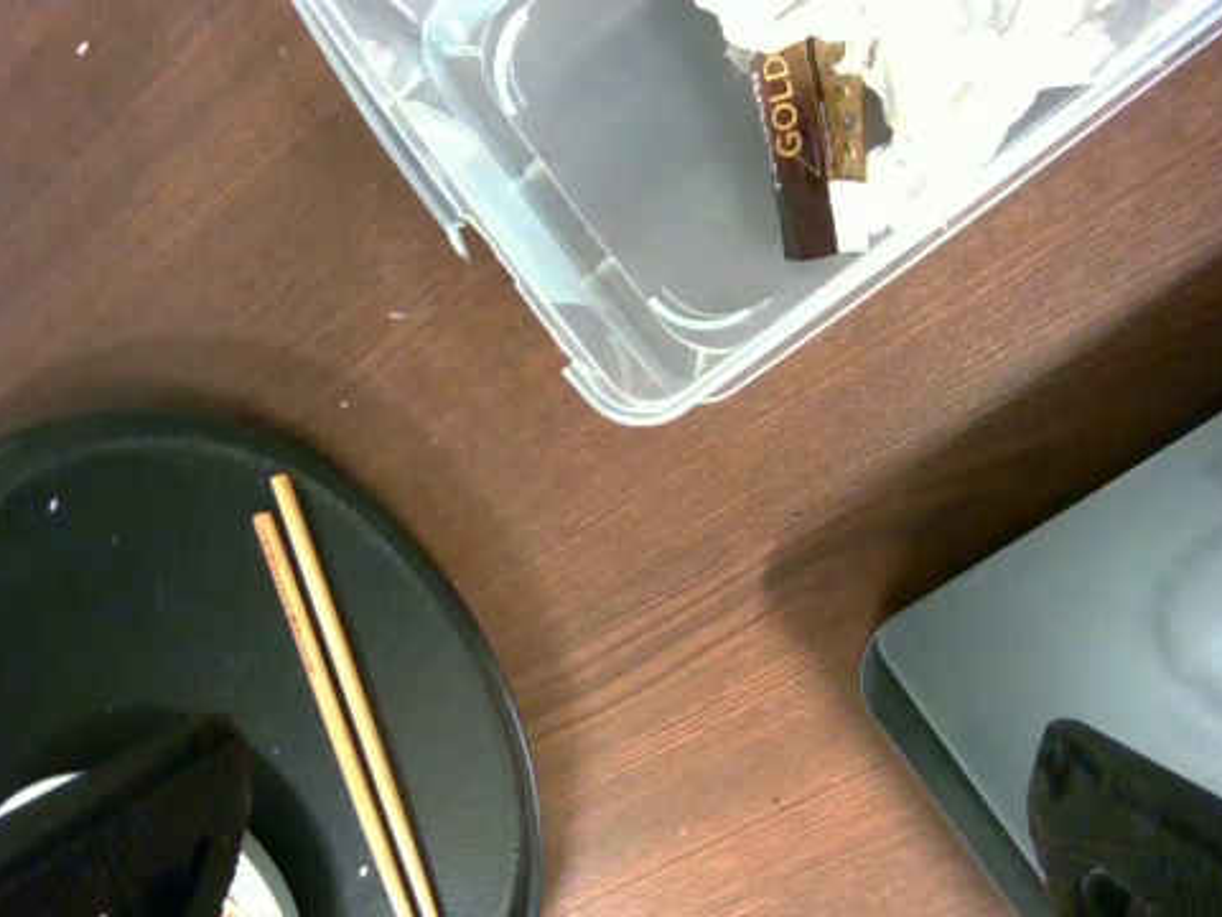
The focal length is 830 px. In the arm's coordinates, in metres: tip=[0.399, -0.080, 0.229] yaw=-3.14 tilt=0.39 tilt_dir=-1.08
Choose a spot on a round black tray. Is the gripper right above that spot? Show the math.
Round black tray: at (67, 622)
Going straight down, the gripper lands at: (752, 496)
Error right in the image ≈ -0.322 m
Error up in the image ≈ -0.072 m
Image right, in the arm's axes = (cos(yaw), sin(yaw)) = (cos(-3.14), sin(-3.14)) = (-1.000, -0.002)
Image up, in the arm's axes = (-sin(yaw), cos(yaw)) = (0.002, -1.000)
Move = error right · image right + error up · image up = -0.322 · (-1.000, -0.002) + (-0.072) · (0.002, -1.000) = (0.322, 0.073) m
Target = tip + move = (0.399, -0.080) + (0.322, 0.073) = (0.721, -0.007) m
Distance to move = √(0.322² + 0.073²) = 0.330 m
Lined up (within 0.02 m)? 0.330 ≥ 0.02, so no
